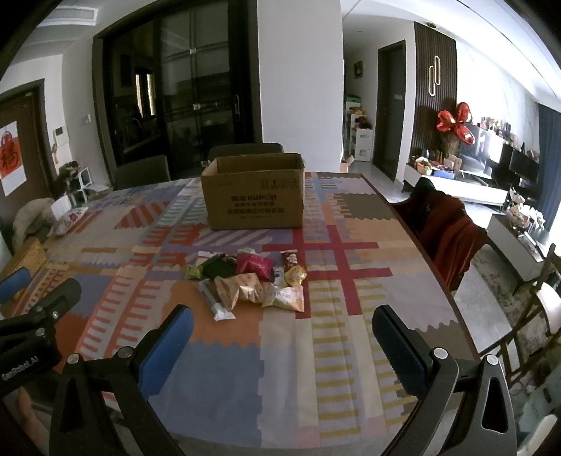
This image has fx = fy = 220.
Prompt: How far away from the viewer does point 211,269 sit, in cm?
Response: Around 40.8cm

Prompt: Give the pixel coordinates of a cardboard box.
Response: 254,194

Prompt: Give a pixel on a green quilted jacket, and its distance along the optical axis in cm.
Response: Green quilted jacket not found

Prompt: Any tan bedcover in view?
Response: No

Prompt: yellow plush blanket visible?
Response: No

